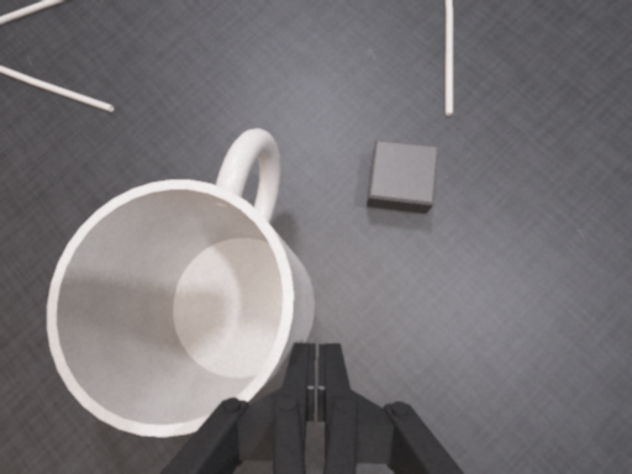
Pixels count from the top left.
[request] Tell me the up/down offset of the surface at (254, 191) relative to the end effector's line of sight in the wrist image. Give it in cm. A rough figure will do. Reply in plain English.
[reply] About 4 centimetres up.
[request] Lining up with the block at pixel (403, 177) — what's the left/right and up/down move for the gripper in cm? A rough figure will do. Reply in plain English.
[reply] Just 4 centimetres to the right and 5 centimetres up.
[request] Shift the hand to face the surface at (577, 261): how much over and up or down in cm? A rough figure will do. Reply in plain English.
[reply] Approximately 13 centimetres to the right and 1 centimetre up.
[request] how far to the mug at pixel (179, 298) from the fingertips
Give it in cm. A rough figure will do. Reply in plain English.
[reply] 10 centimetres in a straight line.
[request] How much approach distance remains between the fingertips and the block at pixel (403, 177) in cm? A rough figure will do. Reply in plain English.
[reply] The block at pixel (403, 177): 8 centimetres.
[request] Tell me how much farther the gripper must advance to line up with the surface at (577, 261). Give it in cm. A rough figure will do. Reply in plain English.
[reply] It's 7 centimetres.
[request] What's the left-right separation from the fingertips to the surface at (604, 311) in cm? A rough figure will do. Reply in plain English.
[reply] Roughly 14 centimetres to the right.
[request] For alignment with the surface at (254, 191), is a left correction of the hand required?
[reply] Yes
